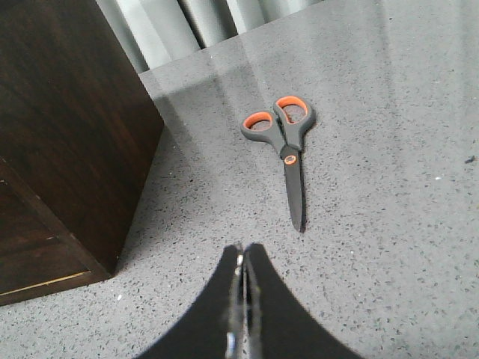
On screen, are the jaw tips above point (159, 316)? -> Yes.
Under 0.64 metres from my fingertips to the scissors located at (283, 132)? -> Yes.
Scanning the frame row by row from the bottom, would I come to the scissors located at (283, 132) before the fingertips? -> No.
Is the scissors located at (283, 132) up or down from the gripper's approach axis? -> Down.
